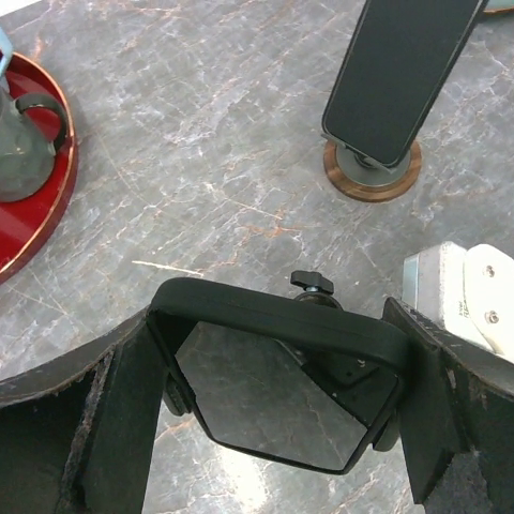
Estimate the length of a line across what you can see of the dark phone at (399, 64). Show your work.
Actual size ~ 7.3 cm
Edges: (352, 39), (441, 86)
Apparent size = sqrt((441 - 352)**2 + (86 - 39)**2) = 101 px
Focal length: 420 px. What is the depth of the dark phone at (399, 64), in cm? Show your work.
Distance = focal length * actual size / apparent size = 420 * 7.3 / 101 = 30.4 cm
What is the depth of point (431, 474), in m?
0.102
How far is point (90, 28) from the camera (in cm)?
48.2
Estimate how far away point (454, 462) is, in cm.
8.8
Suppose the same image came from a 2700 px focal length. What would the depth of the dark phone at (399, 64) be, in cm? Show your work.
Distance = focal length * actual size / apparent size = 2700 * 7.3 / 101 = 195.1 cm
